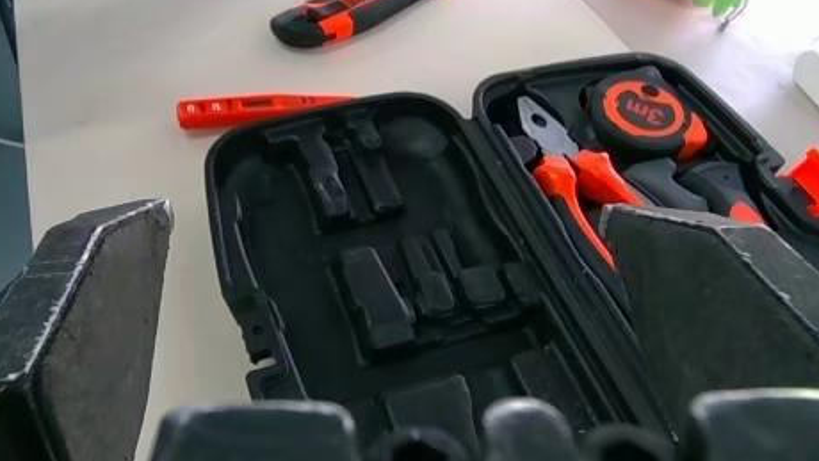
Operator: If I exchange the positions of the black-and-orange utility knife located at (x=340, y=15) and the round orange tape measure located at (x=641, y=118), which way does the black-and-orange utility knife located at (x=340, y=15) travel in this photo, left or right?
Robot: right
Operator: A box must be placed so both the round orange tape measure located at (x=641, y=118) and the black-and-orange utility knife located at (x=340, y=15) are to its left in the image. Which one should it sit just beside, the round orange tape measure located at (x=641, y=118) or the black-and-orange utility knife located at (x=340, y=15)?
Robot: the round orange tape measure
